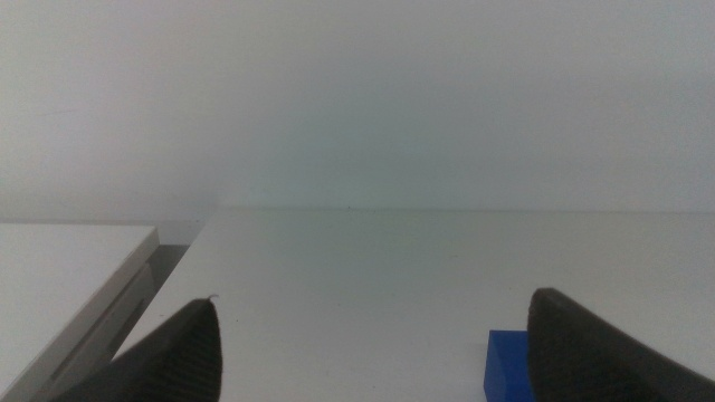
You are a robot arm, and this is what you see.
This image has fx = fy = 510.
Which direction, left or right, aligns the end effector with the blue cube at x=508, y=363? right
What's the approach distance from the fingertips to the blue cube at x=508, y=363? Looks like 168 mm.
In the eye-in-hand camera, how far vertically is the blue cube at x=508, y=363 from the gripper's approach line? Just 143 mm down.
